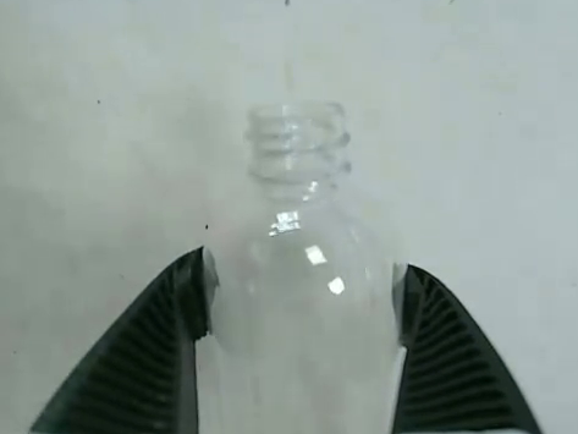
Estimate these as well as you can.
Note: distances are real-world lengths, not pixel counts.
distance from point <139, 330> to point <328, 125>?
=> 8.1 cm.
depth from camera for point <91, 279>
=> 16.8 cm.
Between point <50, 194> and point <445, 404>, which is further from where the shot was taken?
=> Point <50, 194>.
